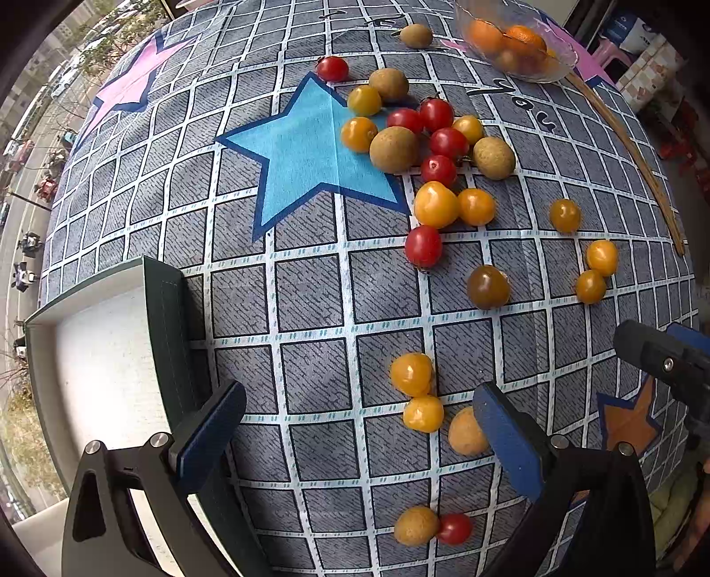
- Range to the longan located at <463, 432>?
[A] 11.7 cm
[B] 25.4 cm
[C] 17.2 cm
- A
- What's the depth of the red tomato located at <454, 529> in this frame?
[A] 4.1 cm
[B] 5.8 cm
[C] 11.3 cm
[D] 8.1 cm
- C
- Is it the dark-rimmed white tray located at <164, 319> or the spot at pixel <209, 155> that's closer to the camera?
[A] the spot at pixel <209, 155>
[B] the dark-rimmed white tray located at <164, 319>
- B
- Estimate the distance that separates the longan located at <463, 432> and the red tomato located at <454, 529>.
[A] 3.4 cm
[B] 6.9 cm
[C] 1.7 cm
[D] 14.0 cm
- B
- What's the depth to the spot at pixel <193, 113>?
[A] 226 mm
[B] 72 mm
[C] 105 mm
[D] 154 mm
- D
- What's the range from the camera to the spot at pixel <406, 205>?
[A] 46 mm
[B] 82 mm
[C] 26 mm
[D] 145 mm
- D
